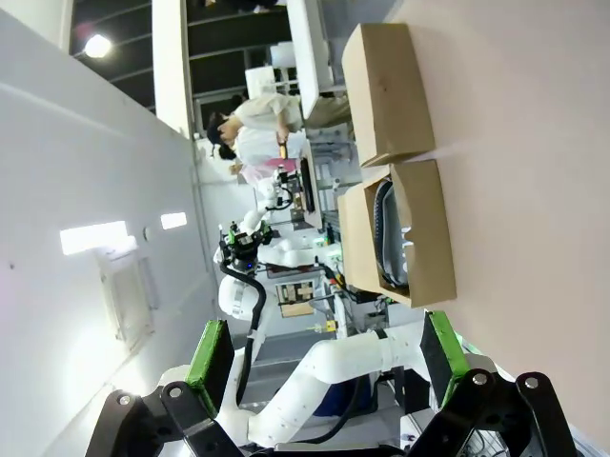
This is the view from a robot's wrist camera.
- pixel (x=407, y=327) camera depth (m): 0.89
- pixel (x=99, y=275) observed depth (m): 2.29
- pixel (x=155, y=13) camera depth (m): 4.98
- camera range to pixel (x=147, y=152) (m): 3.58
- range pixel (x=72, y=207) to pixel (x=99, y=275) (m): 0.56
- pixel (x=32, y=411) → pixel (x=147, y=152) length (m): 3.02
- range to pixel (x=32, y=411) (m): 1.23
